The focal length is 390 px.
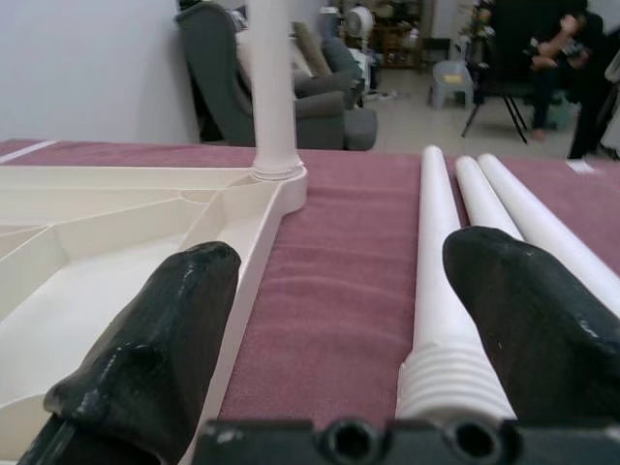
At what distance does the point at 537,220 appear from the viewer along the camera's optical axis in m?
0.303

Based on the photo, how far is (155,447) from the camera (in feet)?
0.221

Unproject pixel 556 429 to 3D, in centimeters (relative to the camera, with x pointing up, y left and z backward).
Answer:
(-3.1, -3.8, -6.1)

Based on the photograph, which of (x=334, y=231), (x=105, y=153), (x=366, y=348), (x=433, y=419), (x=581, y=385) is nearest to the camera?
(x=581, y=385)

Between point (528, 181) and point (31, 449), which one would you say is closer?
point (31, 449)

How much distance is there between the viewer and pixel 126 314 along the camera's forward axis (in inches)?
2.62

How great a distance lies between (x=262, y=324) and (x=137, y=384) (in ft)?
0.616

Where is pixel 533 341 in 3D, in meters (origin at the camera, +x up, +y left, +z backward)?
(-0.020, -0.040, -0.070)

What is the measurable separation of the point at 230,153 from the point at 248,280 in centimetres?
33.5

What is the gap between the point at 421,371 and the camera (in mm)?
166

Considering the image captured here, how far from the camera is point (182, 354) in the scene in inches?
2.61

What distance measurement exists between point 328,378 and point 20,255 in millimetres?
226

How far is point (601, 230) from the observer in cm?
35.3

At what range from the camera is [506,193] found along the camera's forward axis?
35.8 centimetres

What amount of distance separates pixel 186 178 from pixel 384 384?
0.253 meters

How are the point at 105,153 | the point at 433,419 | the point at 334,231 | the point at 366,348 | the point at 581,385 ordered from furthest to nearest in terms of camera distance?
the point at 105,153 → the point at 334,231 → the point at 366,348 → the point at 433,419 → the point at 581,385

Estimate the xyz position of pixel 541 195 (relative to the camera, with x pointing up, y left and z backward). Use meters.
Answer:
(0.036, -0.247, -0.420)

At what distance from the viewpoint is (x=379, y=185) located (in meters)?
0.436

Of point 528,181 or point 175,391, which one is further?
point 528,181

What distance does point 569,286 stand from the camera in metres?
0.069

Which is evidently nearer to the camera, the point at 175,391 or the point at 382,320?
the point at 175,391

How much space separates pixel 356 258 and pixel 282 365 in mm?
125

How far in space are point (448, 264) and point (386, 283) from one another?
180 millimetres
